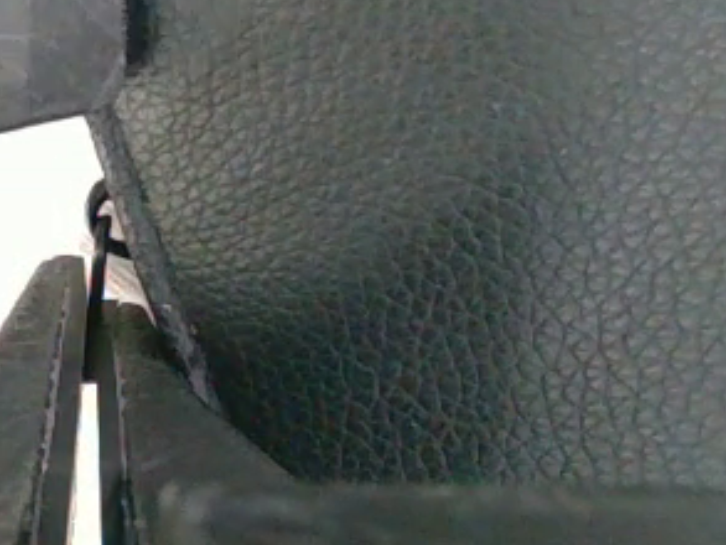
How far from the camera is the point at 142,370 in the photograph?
11.0 cm

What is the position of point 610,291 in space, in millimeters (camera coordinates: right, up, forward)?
(25, -2, 121)

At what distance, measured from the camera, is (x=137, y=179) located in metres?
0.116

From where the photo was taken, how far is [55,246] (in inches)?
6.03

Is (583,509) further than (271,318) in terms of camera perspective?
No

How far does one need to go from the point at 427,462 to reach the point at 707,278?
35 mm

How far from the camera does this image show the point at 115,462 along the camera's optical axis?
8.9 centimetres

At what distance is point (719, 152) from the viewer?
0.118 m

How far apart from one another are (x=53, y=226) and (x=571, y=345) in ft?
0.243

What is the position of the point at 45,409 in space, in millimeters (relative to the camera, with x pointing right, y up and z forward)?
(-29, -13, 96)

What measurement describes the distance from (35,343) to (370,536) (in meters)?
0.089

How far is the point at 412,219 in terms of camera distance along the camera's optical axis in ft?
0.382

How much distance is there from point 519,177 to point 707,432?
3.4 cm

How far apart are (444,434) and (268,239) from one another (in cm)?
2.9

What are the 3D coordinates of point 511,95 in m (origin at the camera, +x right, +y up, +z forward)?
(0.014, 0.018, 0.114)

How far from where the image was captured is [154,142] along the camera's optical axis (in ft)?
0.374

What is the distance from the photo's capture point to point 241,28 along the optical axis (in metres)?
0.110

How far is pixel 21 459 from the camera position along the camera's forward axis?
0.085 meters
